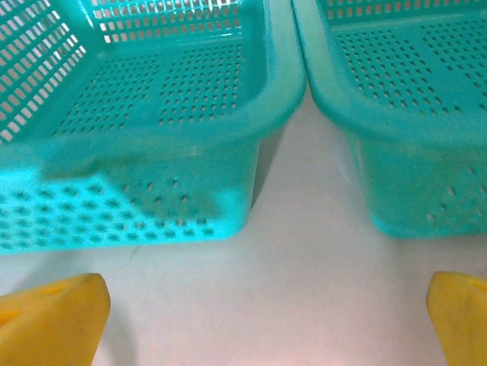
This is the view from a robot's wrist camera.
how far to strafe and how far to raise or lower to aim at the teal basket at pixel (413, 55)
A rough figure will do.
Answer: The end effector points straight at the teal basket at pixel (413, 55) after shifting 141 millimetres to the right and 39 millimetres up.
How far away from the viewer does the teal basket at pixel (413, 55) sit? A rough figure will do.
Answer: The distance from the camera to the teal basket at pixel (413, 55) is 301 millimetres.
